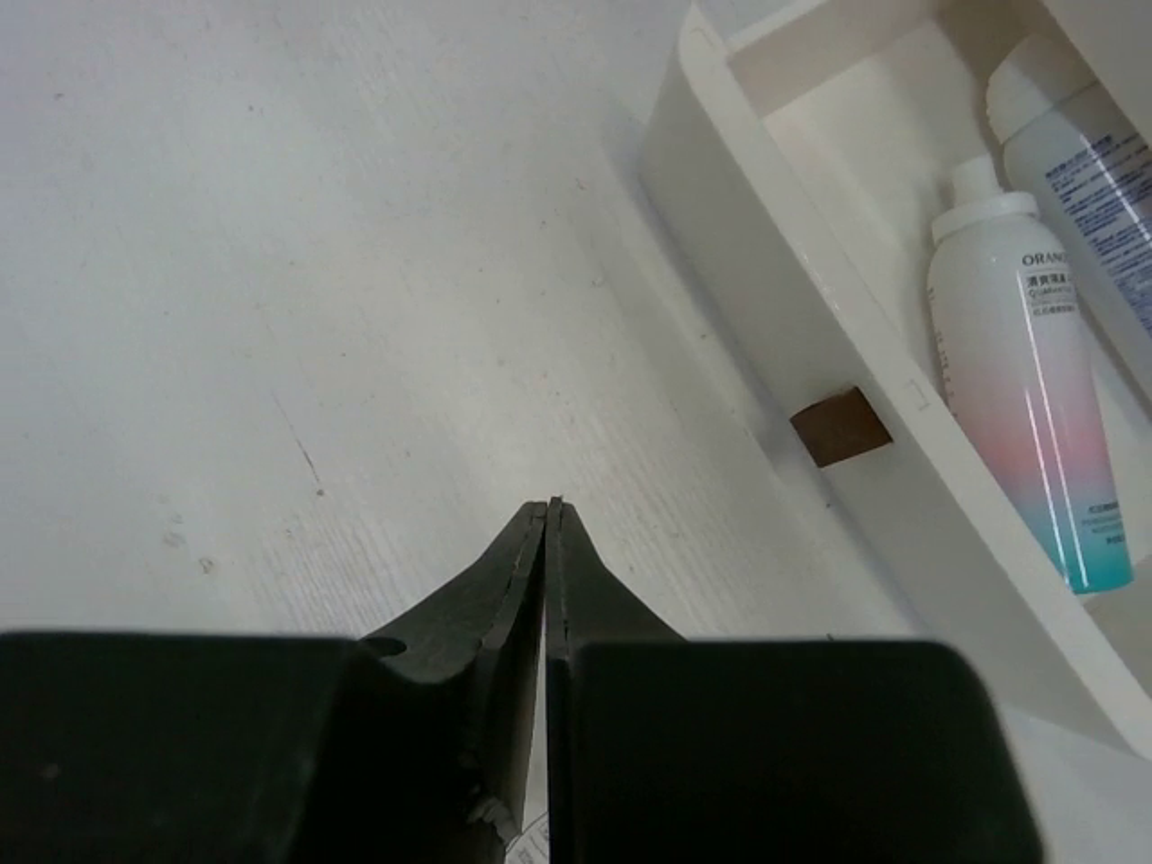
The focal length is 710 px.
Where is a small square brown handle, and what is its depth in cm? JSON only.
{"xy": [841, 427], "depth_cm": 22.6}
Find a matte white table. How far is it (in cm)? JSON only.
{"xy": [270, 270], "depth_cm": 26.7}
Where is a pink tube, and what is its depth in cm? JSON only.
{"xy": [1030, 413], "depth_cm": 23.5}
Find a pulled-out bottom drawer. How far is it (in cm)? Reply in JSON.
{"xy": [747, 233], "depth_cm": 22.4}
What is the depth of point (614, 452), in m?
0.270
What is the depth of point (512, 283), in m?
0.273
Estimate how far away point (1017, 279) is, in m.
0.236
